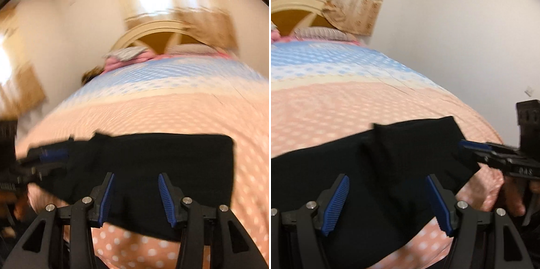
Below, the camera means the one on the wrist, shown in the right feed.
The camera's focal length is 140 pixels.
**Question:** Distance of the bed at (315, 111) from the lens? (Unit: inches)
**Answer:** Around 8.6 inches

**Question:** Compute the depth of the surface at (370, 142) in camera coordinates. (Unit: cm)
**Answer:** Around 18.3 centimetres

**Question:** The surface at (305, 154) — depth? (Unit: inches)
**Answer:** Around 5.4 inches

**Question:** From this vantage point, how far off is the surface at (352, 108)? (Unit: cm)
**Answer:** Around 25.2 centimetres

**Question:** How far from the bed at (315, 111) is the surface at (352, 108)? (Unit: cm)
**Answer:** Around 7.1 centimetres

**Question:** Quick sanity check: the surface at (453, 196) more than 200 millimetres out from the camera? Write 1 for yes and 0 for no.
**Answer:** 0

